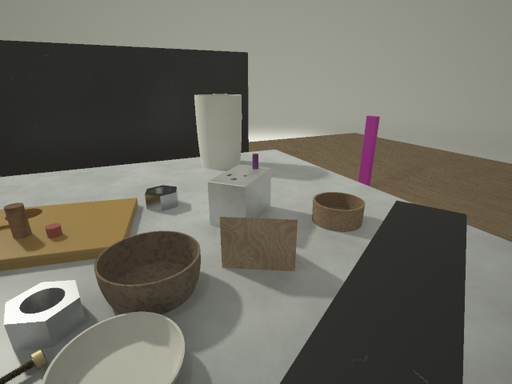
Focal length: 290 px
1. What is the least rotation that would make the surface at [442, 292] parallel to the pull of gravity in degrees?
90
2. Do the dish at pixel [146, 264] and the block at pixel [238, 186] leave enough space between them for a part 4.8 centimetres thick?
yep
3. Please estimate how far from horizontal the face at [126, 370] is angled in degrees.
0
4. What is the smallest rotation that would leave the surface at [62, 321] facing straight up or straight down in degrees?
90
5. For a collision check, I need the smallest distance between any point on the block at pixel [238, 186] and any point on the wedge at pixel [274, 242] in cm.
3.5
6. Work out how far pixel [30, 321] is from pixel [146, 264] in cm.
9.2
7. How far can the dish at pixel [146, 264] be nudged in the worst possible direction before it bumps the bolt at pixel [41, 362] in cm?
4.2
